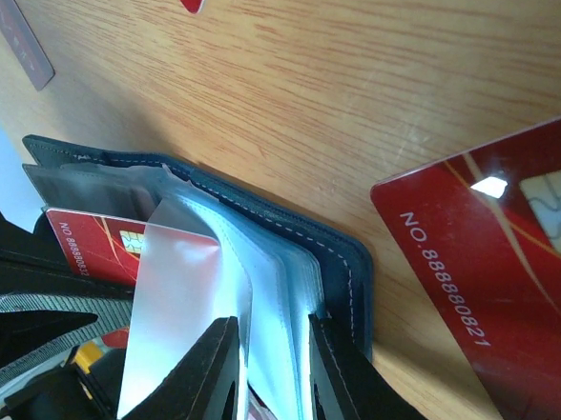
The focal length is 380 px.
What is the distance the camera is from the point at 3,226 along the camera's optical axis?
13.4 centimetres

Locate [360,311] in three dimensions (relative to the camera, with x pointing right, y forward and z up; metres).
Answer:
(0.017, 0.081, -0.022)

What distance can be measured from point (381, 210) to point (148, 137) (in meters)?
0.088

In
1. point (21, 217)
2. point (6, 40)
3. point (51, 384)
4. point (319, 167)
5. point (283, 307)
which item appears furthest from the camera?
point (21, 217)

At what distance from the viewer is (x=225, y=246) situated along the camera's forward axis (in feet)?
0.346

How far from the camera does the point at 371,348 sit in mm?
90

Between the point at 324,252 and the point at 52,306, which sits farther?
the point at 52,306

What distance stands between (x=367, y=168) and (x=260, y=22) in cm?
3.0

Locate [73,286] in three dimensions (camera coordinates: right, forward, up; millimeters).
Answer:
(-71, 127, -26)

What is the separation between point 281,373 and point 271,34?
9.5 centimetres

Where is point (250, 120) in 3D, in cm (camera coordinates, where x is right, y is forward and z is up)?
(-0.6, 7.8, 1.9)

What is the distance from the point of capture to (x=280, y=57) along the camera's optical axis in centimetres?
6.3

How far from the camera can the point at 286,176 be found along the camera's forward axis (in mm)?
79

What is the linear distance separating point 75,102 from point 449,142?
164 mm

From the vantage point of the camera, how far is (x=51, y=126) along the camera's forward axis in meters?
0.226

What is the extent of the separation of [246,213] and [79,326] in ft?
0.296

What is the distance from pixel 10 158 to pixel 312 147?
0.605 metres

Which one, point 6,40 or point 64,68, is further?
point 6,40

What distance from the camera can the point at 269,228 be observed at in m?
0.090

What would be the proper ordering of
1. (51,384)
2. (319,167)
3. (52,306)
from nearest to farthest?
(319,167), (52,306), (51,384)

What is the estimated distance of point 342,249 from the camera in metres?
0.075

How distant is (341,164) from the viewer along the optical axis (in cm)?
6.6

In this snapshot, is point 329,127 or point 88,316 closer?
point 329,127
